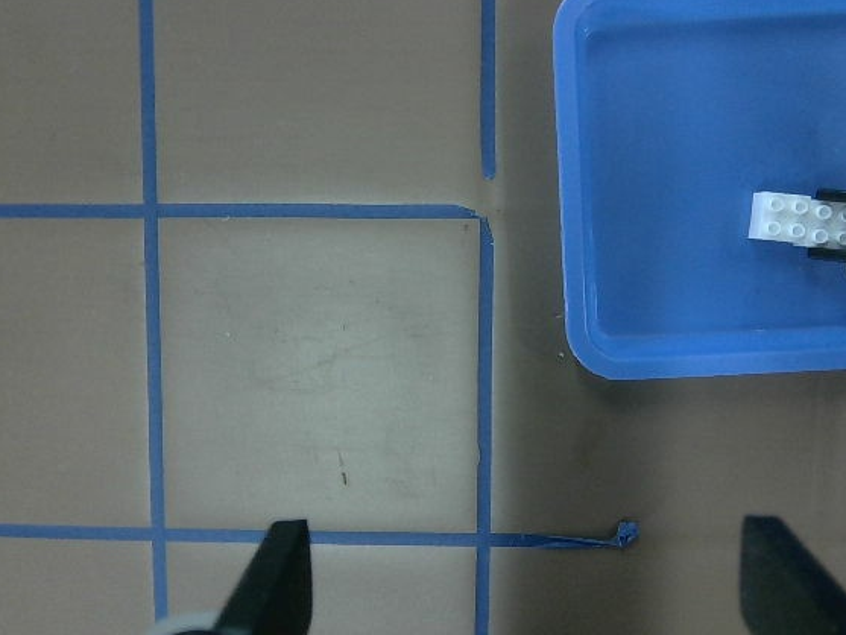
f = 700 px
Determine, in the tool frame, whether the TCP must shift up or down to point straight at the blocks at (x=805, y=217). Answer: Up.
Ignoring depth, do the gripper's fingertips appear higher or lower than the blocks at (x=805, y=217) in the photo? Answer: Lower.
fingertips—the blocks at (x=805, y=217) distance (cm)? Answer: 39cm.
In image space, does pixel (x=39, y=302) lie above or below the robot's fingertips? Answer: Above.
